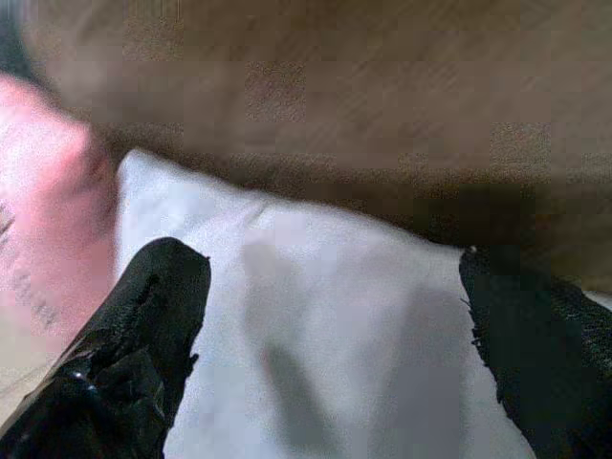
Input: the depth at the surface at (x=324, y=209)? Reply in plain English.
Output: Looks like 164 millimetres.
Input: the depth at the surface at (x=127, y=286)? Reply in plain English.
Output: Looks like 71 millimetres.
Input: the depth at the surface at (x=426, y=111)? Reply in plain English.
Output: Looks like 135 millimetres.
Input: the depth at the surface at (x=345, y=295)? Reply in plain English.
Output: Looks like 135 millimetres.
